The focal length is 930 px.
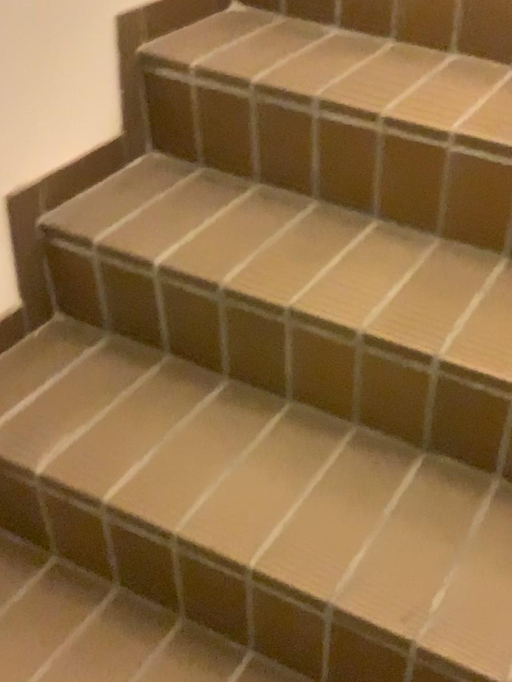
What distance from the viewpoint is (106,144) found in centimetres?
152

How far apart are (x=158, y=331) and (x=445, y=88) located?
58 centimetres

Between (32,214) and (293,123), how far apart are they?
1.35ft

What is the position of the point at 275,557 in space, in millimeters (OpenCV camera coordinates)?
(24, 259, 1118)

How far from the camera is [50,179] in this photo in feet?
4.66

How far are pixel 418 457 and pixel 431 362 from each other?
0.53 ft

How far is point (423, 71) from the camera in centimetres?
148

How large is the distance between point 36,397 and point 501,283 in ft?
2.24

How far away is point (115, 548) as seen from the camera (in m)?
1.25

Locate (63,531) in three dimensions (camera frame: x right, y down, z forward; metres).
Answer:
(-0.26, 0.26, 1.29)

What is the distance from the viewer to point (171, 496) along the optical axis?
1192 millimetres

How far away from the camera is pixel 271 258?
135cm

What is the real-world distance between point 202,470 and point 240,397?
17 centimetres

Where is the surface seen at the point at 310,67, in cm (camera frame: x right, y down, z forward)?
(9, -43, 146)

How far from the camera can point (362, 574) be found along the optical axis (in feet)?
3.60

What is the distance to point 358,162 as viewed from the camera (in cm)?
141

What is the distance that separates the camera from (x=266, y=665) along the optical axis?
1.20 meters
